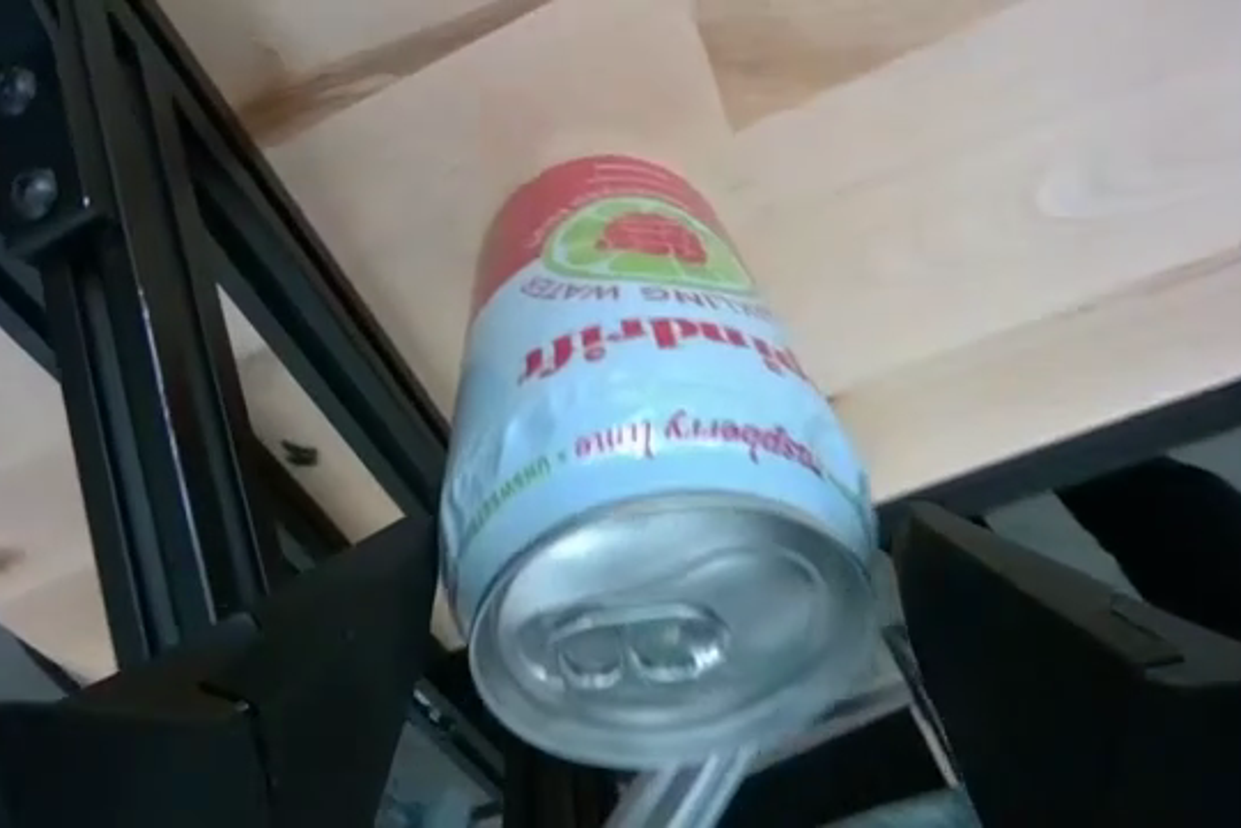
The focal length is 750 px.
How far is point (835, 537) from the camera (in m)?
0.095
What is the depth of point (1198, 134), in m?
0.189
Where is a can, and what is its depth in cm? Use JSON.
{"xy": [633, 497], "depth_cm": 9.0}
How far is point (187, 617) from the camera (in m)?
0.121
